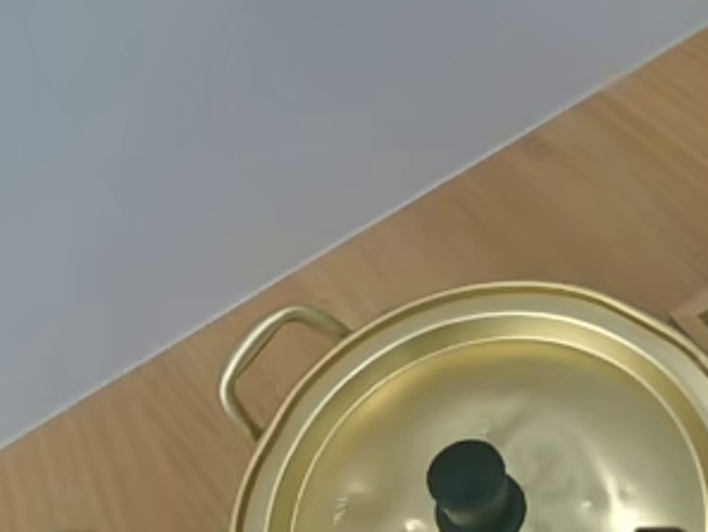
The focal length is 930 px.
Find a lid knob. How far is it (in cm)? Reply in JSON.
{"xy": [482, 506], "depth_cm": 26.1}
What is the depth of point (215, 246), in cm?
42.8
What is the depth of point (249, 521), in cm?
30.5
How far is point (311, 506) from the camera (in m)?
0.31
